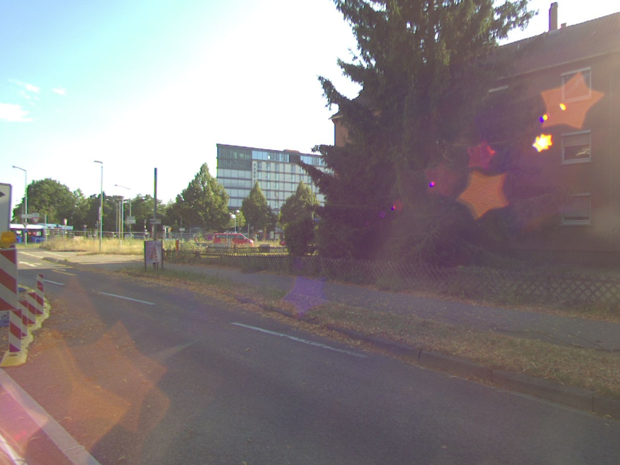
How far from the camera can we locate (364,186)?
15.8 meters

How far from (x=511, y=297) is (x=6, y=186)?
1310 centimetres

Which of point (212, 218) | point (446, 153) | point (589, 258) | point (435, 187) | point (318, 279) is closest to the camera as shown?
point (435, 187)

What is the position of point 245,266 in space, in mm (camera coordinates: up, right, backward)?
(-1398, -2689, -18446)

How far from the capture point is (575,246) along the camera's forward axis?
1851 centimetres

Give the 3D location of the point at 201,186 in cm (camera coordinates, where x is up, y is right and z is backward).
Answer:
(818, -1986, -8123)

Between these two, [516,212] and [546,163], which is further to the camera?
[546,163]

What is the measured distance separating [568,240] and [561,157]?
12.2ft

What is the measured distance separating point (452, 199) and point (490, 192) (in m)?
1.35

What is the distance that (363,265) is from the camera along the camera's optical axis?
12.6 meters

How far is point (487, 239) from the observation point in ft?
53.0

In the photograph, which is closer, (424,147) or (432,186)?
(432,186)

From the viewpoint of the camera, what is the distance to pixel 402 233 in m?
14.3

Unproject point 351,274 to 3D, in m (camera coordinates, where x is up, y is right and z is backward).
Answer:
(-1.23, 1.27, -12.98)

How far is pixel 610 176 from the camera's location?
17538 millimetres

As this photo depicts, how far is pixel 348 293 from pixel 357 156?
6.56 metres

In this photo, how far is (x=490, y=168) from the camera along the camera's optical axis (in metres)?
13.3

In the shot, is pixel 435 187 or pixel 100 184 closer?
pixel 435 187

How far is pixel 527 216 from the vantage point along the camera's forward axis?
12399 millimetres

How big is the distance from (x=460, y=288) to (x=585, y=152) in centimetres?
1767

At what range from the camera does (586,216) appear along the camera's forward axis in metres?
18.3

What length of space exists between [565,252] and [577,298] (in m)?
12.8

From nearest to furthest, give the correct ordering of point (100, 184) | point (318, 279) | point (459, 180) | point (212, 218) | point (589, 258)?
point (318, 279) → point (459, 180) → point (589, 258) → point (100, 184) → point (212, 218)
